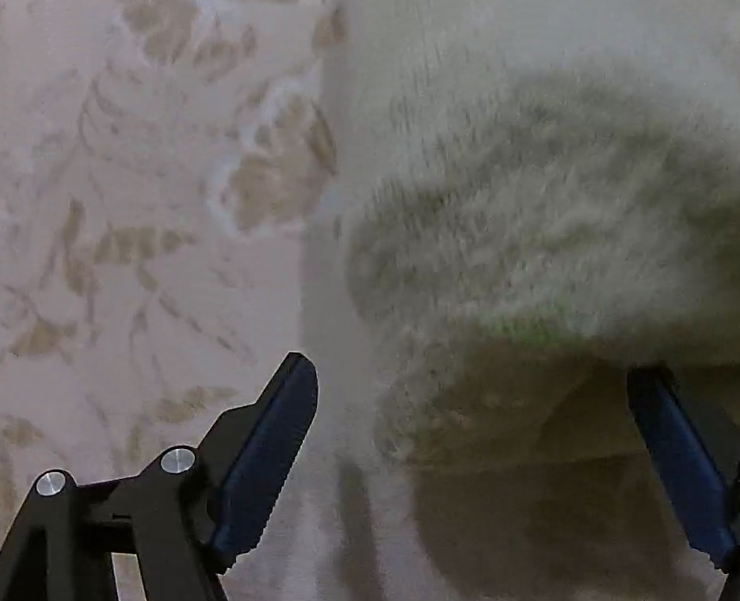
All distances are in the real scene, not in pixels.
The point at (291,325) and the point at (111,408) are 7.4 cm apart.
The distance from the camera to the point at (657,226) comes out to 8.3 cm.
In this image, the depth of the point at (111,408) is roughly 15.3 cm.
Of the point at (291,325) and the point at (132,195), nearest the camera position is the point at (291,325).
